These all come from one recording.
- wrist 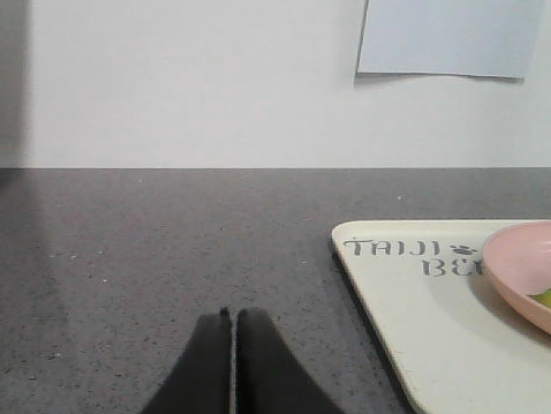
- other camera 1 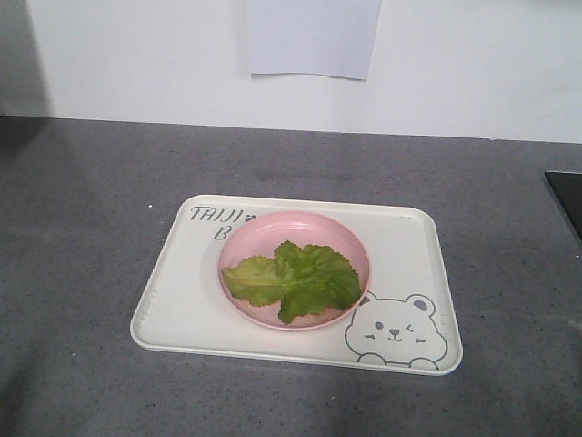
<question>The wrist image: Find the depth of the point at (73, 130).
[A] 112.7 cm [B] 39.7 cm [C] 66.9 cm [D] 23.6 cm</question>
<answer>[C] 66.9 cm</answer>
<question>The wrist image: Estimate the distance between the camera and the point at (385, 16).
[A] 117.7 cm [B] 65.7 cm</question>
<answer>[B] 65.7 cm</answer>
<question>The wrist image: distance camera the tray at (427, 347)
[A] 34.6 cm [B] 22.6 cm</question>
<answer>[A] 34.6 cm</answer>
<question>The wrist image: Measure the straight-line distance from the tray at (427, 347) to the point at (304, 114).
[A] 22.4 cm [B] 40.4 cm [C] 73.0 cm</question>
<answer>[B] 40.4 cm</answer>
